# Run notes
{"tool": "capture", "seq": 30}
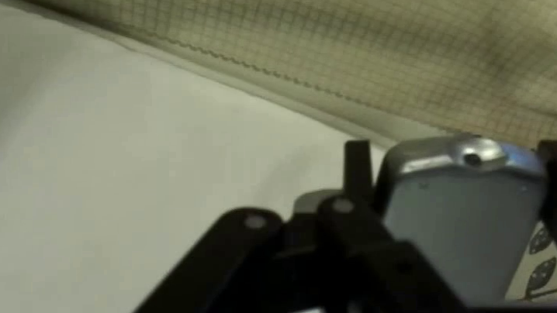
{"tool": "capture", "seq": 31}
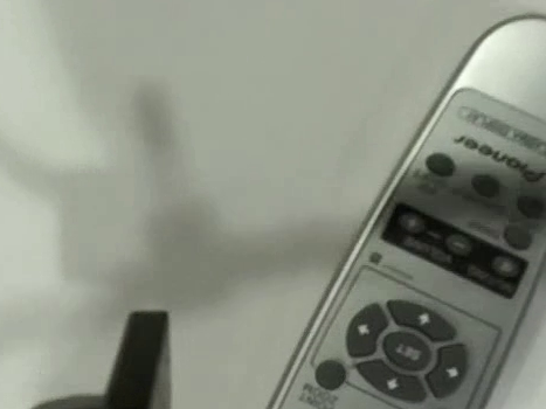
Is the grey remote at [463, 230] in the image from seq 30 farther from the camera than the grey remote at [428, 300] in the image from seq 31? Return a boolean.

false

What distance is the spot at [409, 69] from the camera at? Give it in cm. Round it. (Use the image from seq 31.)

24 centimeters

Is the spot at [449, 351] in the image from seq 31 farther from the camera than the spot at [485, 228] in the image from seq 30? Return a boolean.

true

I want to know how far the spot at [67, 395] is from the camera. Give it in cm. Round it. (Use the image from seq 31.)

23 centimeters

